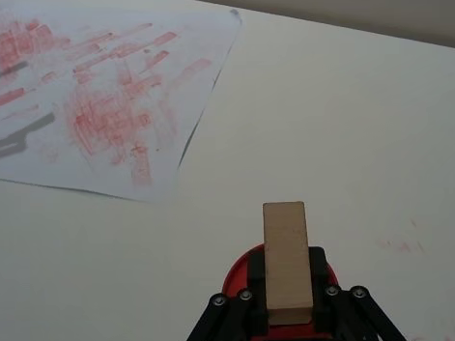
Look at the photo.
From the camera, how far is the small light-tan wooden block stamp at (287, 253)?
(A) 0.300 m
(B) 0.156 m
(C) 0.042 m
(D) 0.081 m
(B)
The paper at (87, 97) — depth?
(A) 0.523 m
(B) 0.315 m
(B)
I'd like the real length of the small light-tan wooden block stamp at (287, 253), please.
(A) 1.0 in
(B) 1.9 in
(B)
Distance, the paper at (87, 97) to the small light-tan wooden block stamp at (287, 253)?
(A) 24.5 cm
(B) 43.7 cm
(A)
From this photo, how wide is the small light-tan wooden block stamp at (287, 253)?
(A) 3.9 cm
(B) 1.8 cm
(B)
